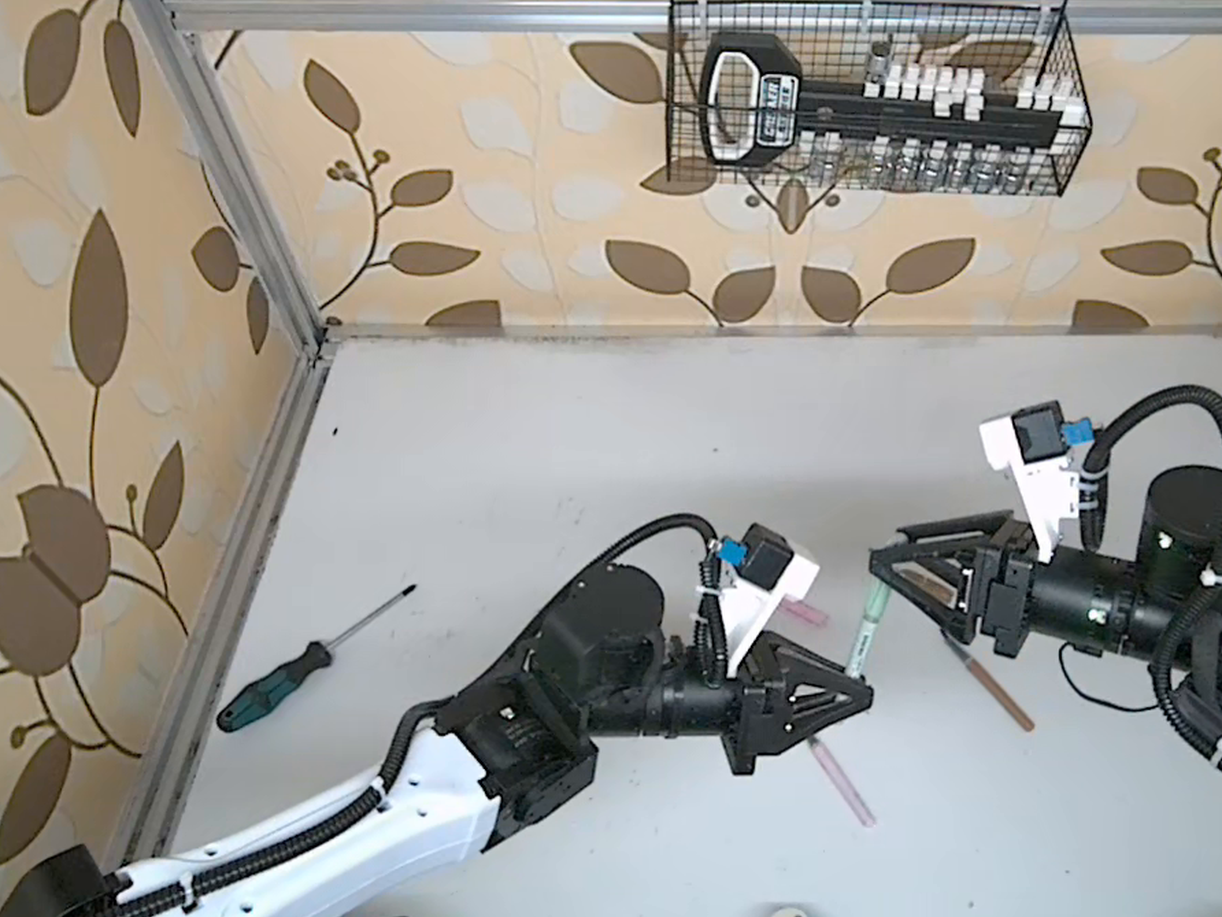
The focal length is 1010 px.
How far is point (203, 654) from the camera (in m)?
1.016
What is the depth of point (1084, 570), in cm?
59.9
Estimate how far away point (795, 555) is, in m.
0.634
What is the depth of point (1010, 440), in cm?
60.5
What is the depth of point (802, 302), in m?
1.234
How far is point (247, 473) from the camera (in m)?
1.152
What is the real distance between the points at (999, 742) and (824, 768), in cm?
16.4
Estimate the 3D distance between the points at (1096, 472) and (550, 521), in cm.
61.7
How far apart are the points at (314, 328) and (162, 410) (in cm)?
29.5
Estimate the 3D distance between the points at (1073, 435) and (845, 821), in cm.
43.7
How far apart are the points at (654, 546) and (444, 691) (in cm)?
17.1
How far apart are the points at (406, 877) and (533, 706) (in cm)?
12.5
